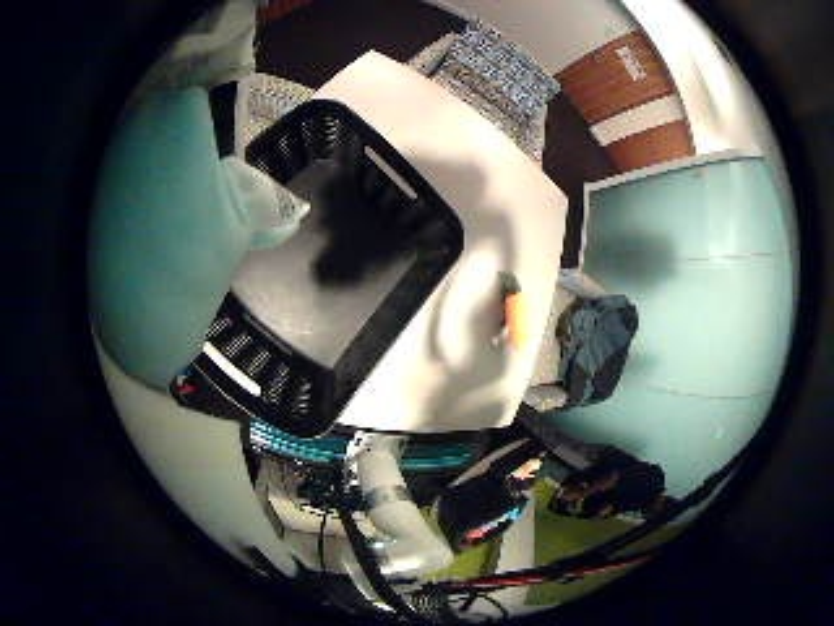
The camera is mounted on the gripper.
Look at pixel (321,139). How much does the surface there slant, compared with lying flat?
89 degrees
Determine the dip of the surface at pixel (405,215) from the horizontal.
82 degrees
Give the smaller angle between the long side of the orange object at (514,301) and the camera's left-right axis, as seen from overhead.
87 degrees
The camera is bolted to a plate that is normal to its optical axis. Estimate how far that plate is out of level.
22 degrees
